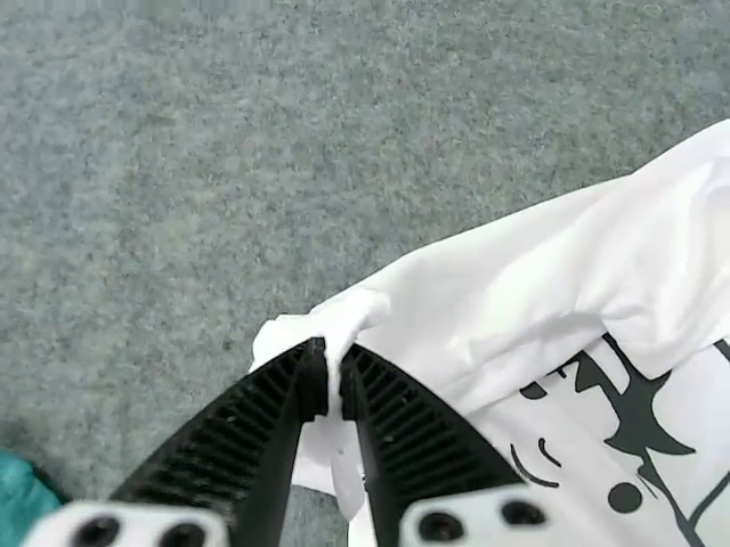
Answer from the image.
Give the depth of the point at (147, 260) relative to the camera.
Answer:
Estimated at 21.9 cm.
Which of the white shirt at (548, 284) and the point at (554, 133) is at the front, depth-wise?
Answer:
The closer one is the white shirt at (548, 284).
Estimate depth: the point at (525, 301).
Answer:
It's roughly 17.8 cm from the lens.
